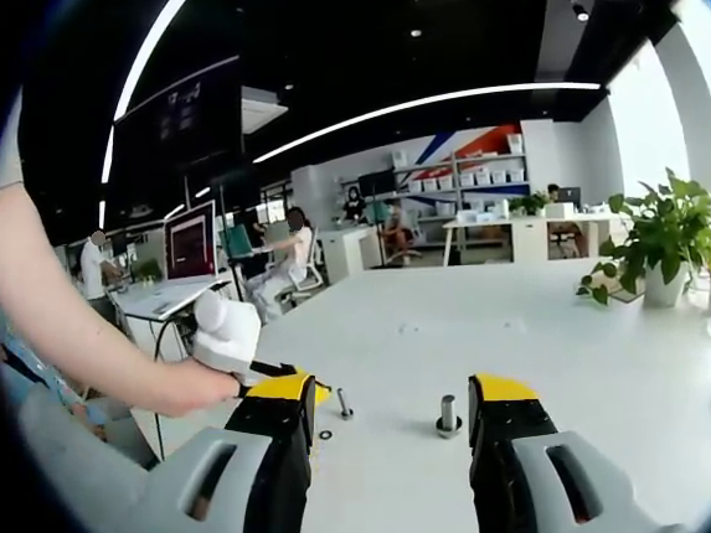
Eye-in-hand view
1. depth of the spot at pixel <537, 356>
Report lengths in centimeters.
38.4 centimeters
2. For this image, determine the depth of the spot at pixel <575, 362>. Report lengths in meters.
0.323 meters
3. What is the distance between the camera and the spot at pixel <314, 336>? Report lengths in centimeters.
68.1 centimeters
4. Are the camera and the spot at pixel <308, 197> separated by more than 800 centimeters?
No
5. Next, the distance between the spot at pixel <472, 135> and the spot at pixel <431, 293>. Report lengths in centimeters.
435.4 centimeters
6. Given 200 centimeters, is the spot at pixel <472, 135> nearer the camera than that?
No
